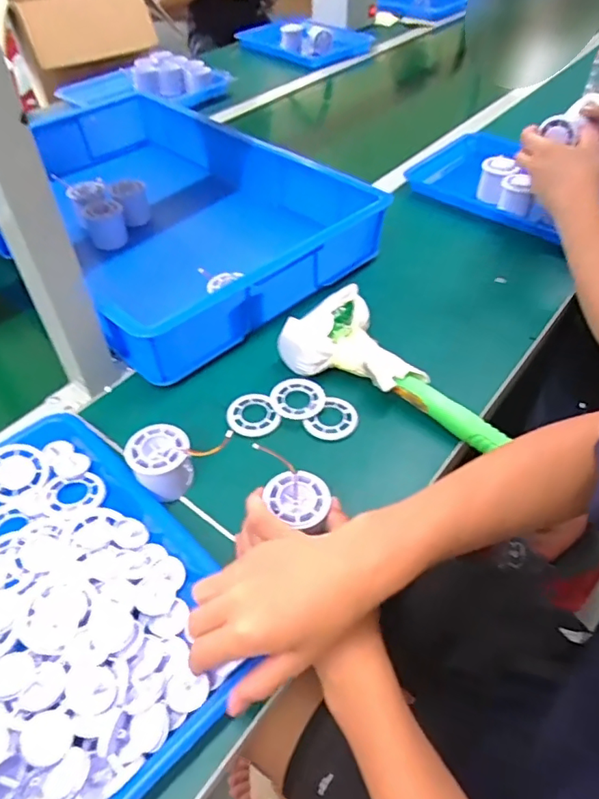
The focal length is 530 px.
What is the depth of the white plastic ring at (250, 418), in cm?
57.8
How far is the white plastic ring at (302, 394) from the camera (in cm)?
58.6
